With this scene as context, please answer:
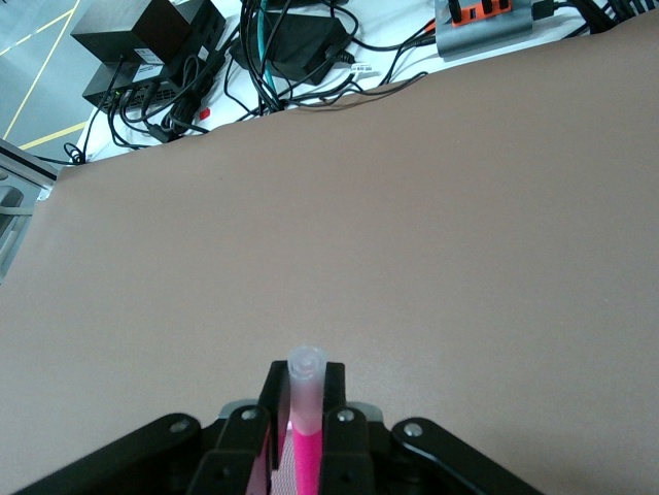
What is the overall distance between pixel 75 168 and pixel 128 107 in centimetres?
16.1

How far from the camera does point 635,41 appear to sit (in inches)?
13.43

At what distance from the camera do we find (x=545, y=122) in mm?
350

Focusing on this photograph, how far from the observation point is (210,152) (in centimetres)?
56.5

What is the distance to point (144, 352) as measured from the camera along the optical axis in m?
0.465

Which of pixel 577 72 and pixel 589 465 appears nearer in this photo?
pixel 589 465

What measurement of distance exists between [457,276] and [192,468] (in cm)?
26.8

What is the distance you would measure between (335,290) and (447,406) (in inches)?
5.61

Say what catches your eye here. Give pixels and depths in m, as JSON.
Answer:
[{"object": "marker", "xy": [305, 423], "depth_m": 0.156}]

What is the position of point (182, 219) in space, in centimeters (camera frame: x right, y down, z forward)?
(-20.0, -4.4, 53.3)

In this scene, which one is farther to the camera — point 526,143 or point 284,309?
point 284,309

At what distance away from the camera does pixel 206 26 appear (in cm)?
67.6

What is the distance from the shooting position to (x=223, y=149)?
1.813 feet

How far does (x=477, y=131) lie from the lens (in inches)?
14.89

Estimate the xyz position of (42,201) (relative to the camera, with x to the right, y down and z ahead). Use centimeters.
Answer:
(-55.1, -9.5, 75.2)

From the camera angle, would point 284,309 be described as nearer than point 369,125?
Yes

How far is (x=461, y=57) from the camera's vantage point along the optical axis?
0.433 metres

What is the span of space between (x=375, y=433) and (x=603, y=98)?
357mm
